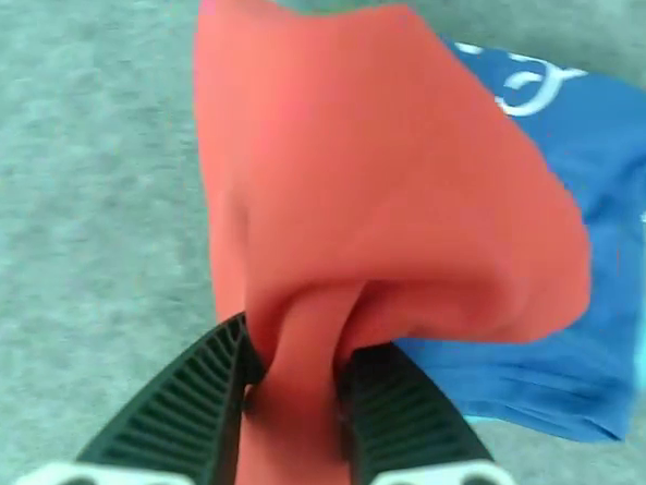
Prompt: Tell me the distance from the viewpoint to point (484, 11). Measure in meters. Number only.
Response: 0.277

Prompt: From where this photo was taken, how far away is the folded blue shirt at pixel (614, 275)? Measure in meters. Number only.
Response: 0.211

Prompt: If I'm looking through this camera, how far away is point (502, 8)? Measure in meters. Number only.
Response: 0.277

